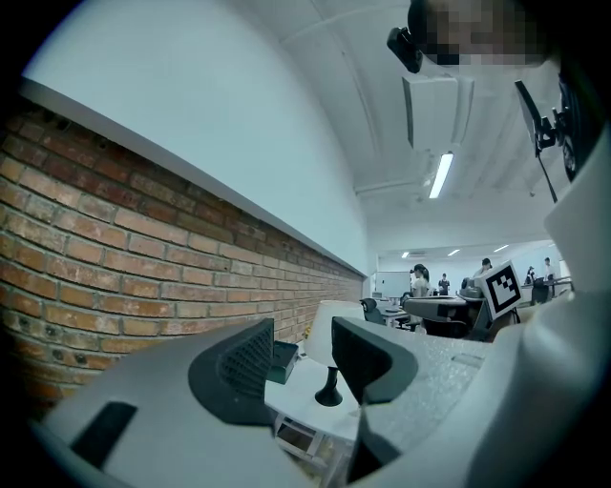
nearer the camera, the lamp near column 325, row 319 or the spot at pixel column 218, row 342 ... spot at pixel column 218, row 342
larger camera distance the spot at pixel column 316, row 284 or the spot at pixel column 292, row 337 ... spot at pixel column 316, row 284
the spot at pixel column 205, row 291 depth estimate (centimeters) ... 45
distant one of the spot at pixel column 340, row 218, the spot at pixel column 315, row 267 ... spot at pixel column 340, row 218
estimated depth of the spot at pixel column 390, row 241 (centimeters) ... 338
